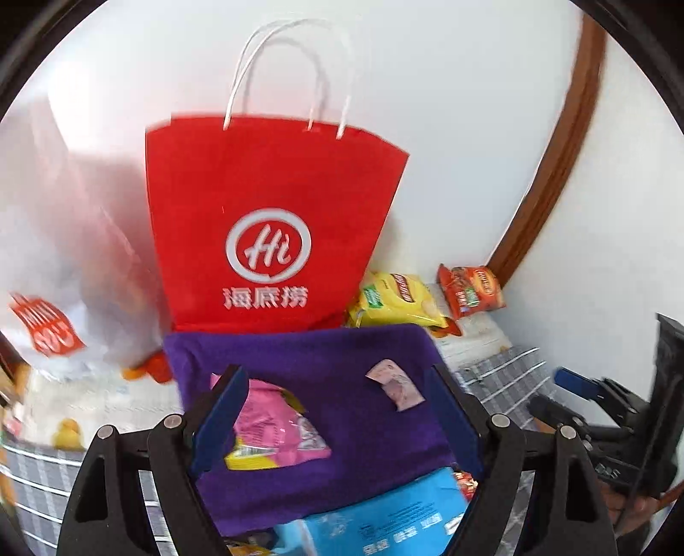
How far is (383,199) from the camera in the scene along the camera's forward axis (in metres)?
0.243

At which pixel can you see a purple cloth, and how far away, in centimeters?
[342, 364], 33.9 centimeters

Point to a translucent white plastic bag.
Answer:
[56, 265]

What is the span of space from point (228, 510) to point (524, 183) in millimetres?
740

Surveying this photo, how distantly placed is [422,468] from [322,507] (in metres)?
0.116

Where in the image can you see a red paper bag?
(269, 231)

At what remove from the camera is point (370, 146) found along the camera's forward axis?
199 mm

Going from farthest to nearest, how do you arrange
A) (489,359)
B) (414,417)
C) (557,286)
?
1. (557,286)
2. (489,359)
3. (414,417)

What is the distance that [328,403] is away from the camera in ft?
0.972

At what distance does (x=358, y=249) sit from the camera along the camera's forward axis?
0.281 m

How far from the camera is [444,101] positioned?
273 millimetres

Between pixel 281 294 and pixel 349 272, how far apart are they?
0.263 feet

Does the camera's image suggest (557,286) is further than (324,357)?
Yes

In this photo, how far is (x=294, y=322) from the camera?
0.328 meters

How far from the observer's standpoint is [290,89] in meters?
0.218

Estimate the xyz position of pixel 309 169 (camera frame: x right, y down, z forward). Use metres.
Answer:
(-0.023, -0.107, 0.202)

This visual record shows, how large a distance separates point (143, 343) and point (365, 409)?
0.939 ft

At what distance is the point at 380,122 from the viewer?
28.2 centimetres

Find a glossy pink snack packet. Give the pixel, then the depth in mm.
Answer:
(274, 428), 208 mm

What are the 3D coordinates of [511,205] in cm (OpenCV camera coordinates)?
(40.2, -21.1, 48.6)

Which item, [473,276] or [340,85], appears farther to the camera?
[473,276]
